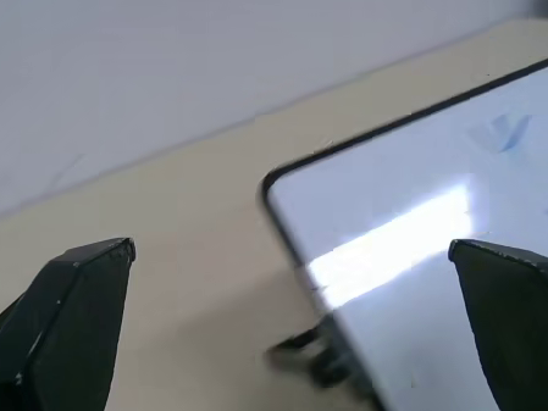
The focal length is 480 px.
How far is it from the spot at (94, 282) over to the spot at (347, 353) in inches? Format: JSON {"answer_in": 4.8}
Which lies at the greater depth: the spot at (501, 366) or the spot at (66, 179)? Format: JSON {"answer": "spot at (66, 179)"}
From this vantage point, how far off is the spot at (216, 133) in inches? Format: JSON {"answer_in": 23.0}
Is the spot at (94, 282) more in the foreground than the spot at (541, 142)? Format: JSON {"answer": true}
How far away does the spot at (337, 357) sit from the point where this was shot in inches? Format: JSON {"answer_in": 7.3}
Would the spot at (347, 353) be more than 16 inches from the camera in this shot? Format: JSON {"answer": false}
